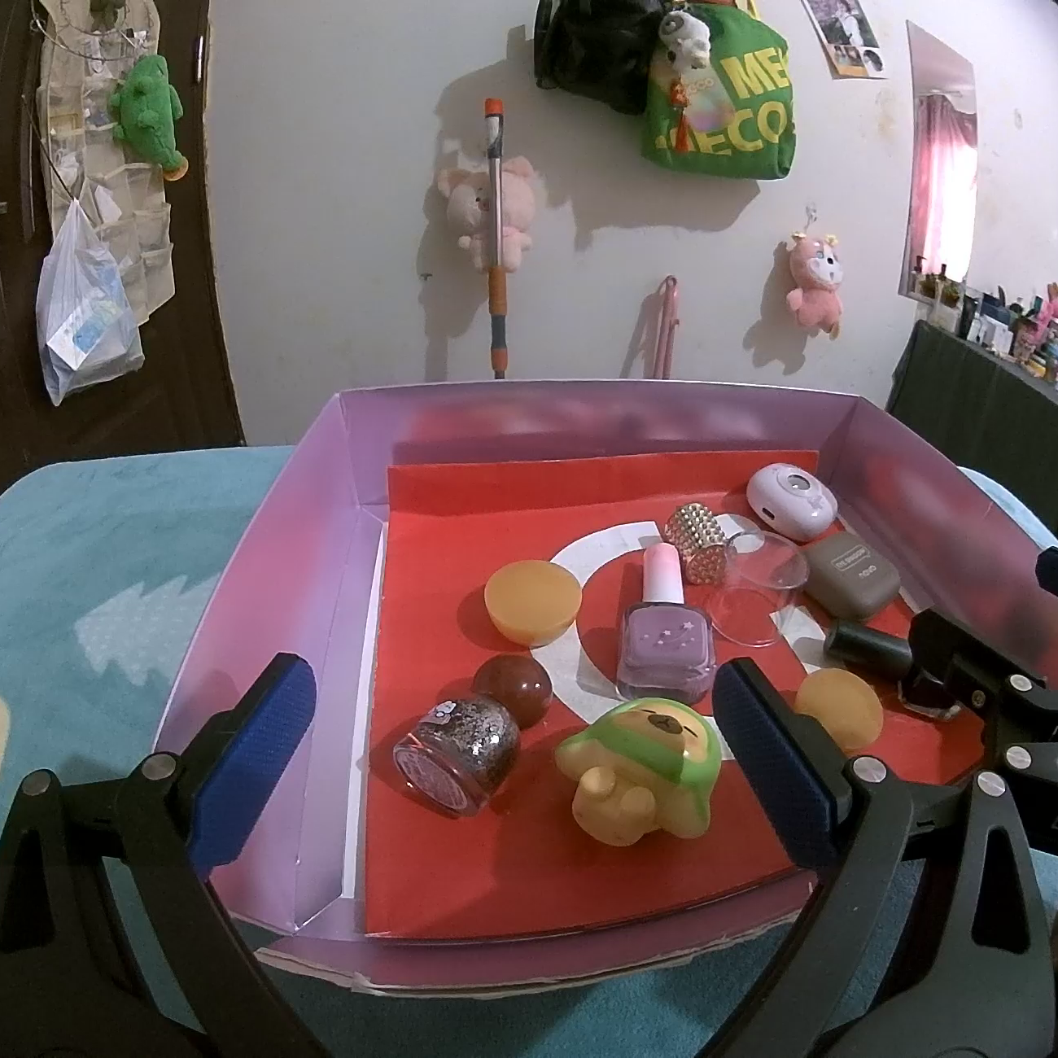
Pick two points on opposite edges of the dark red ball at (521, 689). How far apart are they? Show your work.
Actual span ~ 2.6 cm
Edges: (485, 662), (548, 709)
Span in the image = sqrt((548 - 485)**2 + (709 - 662)**2) = 79 px
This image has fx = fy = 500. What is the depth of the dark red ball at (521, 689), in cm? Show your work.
Distance from the camera = focal length * actual span / span in the image = 500 * 2.6 / 79 = 16.5 cm
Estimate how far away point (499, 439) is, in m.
0.25
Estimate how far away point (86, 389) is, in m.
0.61
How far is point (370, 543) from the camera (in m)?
0.24
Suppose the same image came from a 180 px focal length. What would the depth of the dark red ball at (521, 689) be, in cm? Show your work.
Distance from the camera = focal length * actual span / span in the image = 180 * 2.6 / 79 = 5.9 cm
